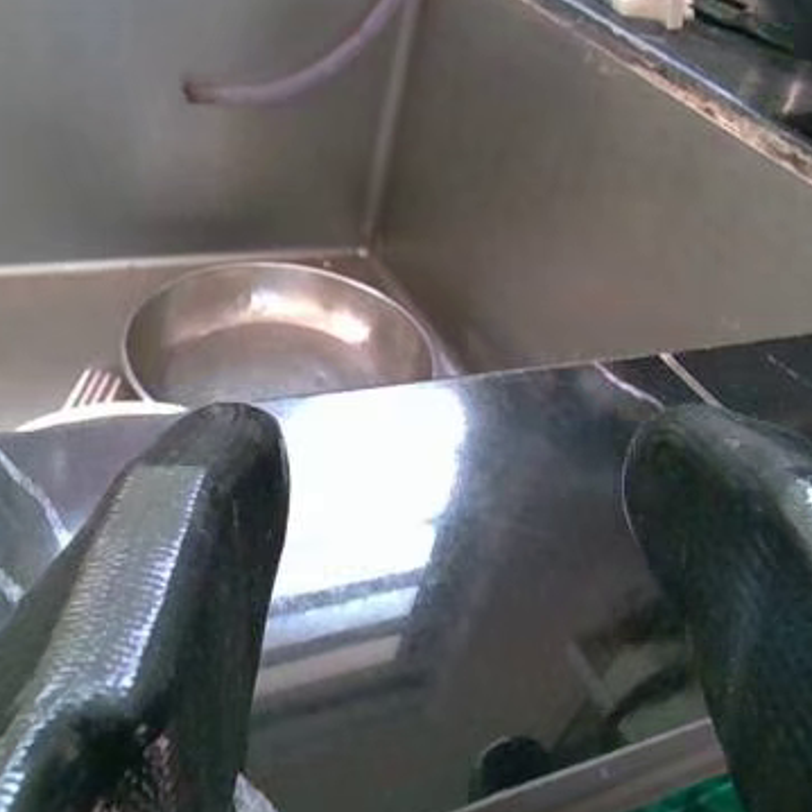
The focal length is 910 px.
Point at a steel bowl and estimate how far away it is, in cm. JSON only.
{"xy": [231, 329], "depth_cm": 55.0}
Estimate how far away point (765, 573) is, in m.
0.07
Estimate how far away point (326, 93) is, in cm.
57.6
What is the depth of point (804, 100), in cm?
39.1
